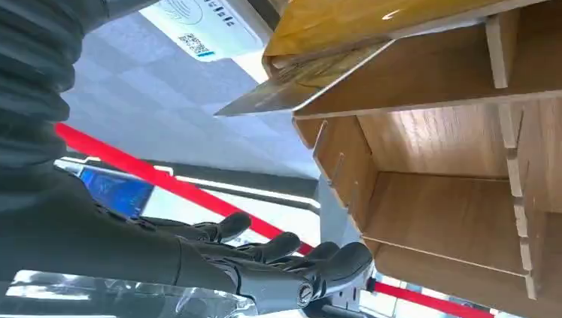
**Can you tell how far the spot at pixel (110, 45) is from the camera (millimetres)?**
2101 mm

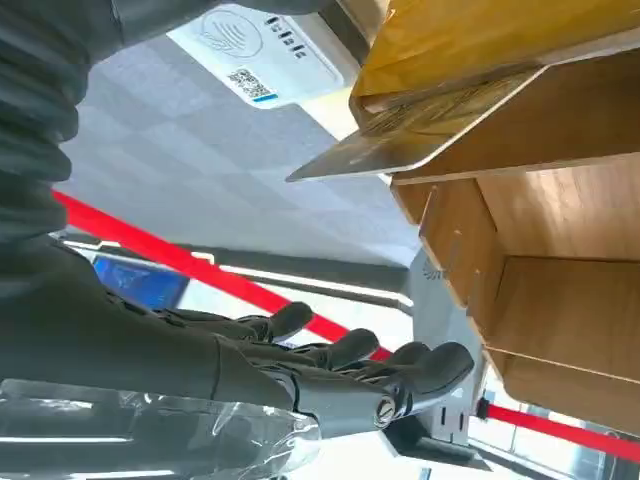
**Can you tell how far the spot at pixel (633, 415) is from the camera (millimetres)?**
172 mm

